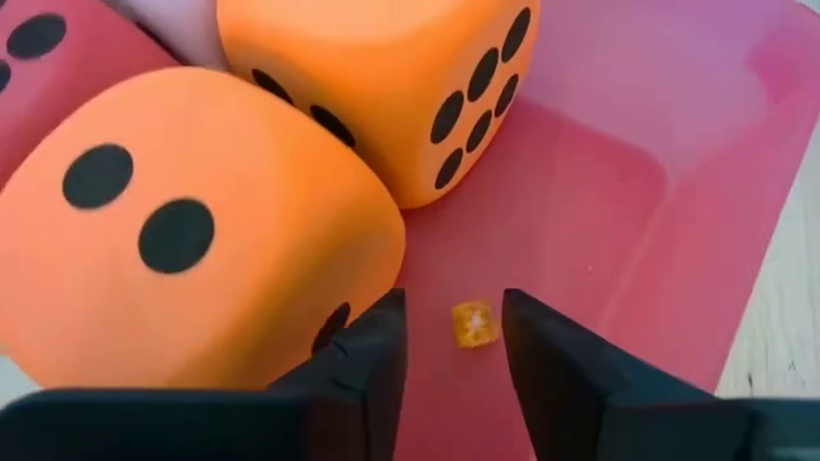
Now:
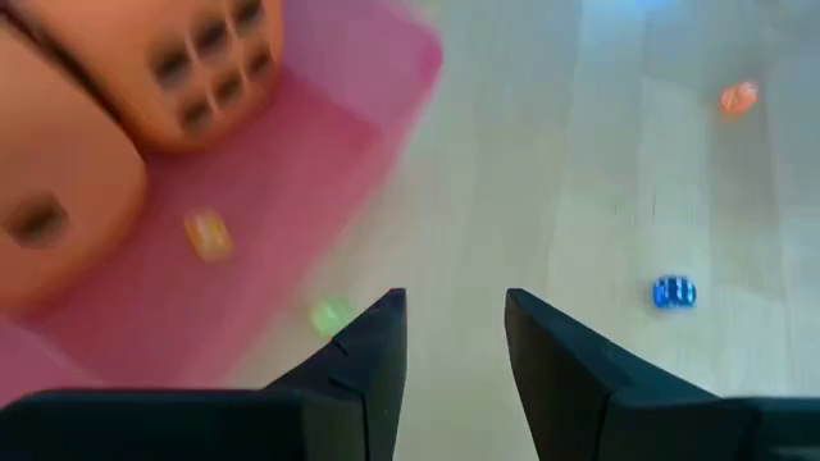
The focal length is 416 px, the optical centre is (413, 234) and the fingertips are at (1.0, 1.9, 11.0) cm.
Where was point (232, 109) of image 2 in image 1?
[474, 152]
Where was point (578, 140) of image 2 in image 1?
out of view
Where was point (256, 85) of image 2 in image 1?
[498, 121]
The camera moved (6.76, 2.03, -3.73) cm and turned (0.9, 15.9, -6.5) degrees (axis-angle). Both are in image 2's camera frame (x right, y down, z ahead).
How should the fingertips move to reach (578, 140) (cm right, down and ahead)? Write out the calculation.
Match in image 1: out of view, so can't triangulate
Estimated depth: about 28.4 cm
Right of the camera = (x - centre x) * depth / focal length = (578 - 413) * 28.4 / 416 = 11.3 cm
Down from the camera = (y - centre y) * depth / focal length = (140 - 234) * 28.4 / 416 = -6.4 cm
Offset = (right, down, depth) - fingertips = (11.3, -6.4, 28.4) - (1.0, 1.9, 11.0) = (10.3, -8.3, 17.4) cm
Between the fingers? no
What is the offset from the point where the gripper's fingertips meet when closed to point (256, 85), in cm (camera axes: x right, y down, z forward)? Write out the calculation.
Match in image 1: (498, 121)
Lens distortion: small
With the camera's turn undone = (498, 121) rotated by (-0.9, -15.9, 6.5) degrees = (393, 134)
Parallax in x = 393 - 256 = 137 px
Pixels from centre = 393 - 413 = -20 px
Depth = (focal length * move right - pixels from centre * move ahead) / parallax = (416 * 6.76 - (-20) * (-3.73)) / 137 = (2812.16 - 74.6) / 137 = 2737.56 / 137 = 20.0 cm
Right of the camera = (x - centre x) * depth / focal length = (256 - 413) * 20.0 / 416 = -7.5 cm
Down from the camera = (y - centre y) * depth / focal length = (85 - 234) * 20.0 / 416 = -7.2 cm
Offset = (right, down, depth) - fingertips = (-7.5, -7.2, 20.0) - (1.0, 1.9, 11.0) = (-8.5, -9.1, 9.0) cm
Between the fingers? no
